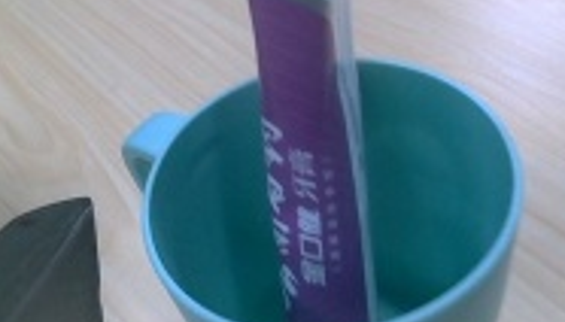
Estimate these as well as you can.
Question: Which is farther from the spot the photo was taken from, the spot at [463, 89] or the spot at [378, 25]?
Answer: spot at [378, 25]

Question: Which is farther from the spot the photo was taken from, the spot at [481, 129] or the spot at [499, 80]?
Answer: spot at [499, 80]

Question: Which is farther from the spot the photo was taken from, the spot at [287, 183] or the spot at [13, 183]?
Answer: spot at [13, 183]

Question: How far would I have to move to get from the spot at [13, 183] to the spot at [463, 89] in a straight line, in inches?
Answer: 9.6

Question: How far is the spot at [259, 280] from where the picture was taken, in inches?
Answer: 8.5

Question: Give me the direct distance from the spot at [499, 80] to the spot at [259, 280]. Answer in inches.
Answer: 6.5

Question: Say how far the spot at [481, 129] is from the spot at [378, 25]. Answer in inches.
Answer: 8.3

